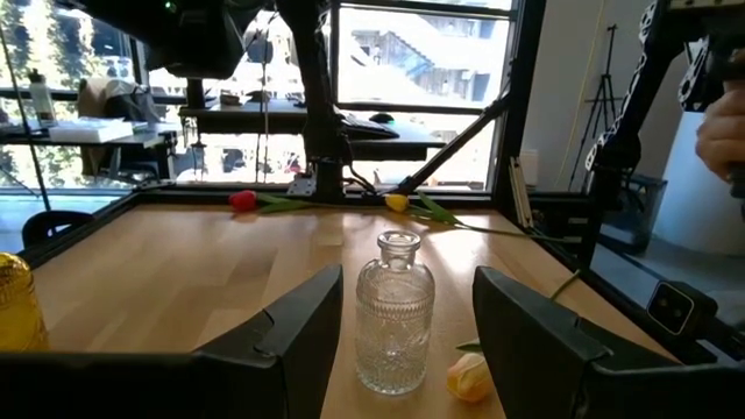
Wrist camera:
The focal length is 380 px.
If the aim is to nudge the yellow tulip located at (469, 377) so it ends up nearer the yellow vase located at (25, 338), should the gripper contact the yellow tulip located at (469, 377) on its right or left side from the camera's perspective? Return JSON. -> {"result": "right"}
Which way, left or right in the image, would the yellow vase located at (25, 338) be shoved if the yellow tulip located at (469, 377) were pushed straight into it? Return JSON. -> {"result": "left"}
